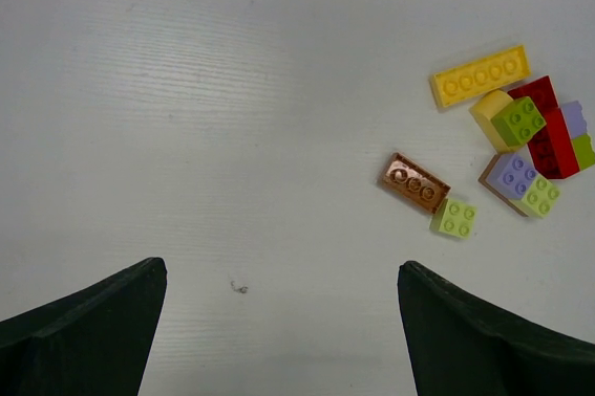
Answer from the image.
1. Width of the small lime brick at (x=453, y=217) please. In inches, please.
1.5
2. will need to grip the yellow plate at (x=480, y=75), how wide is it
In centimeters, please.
3.1
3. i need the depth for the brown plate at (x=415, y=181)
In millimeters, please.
378
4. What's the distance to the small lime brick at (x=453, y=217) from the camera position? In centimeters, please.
37.5
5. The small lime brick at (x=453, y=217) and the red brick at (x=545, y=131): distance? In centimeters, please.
11.6
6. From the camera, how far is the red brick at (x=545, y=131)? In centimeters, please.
37.3
